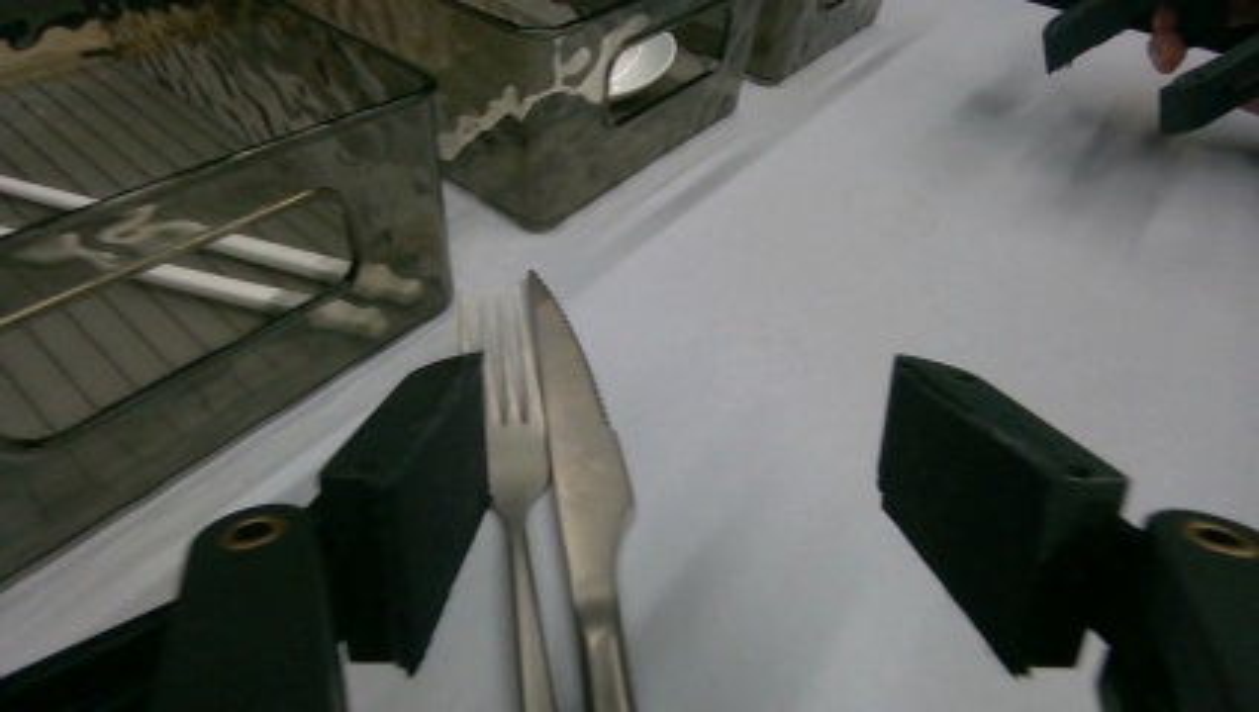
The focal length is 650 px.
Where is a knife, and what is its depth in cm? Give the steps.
Pixel: (589, 461)
Edge pixels: (555, 496), (628, 485)
Size in the image = √((628 − 555)² + (496 − 485)²) = 74 px
Actual size ≈ 2.1 cm
Depth = focal length × actual size ÷ size in the image = 650 × 2.1 ÷ 74 = 18.4 cm
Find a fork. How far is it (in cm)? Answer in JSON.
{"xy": [491, 315], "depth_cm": 22.0}
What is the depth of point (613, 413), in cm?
19.9
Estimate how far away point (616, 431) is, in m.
0.193
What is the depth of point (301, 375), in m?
0.185
